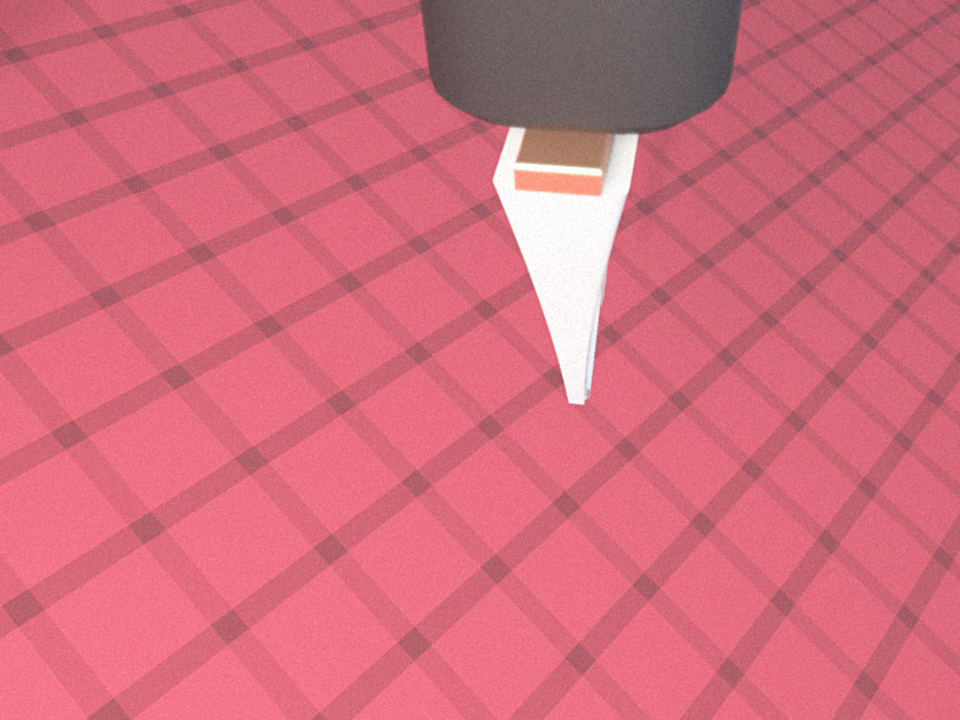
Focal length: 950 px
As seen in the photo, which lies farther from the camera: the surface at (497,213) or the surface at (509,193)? surface at (497,213)
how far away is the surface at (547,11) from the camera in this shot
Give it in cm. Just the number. 15.1
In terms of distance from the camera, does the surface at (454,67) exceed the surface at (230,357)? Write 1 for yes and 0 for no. 0
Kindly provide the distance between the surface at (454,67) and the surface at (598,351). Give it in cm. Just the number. 27.9
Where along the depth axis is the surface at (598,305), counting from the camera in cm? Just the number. 27.0
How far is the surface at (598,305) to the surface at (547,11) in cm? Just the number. 12.7
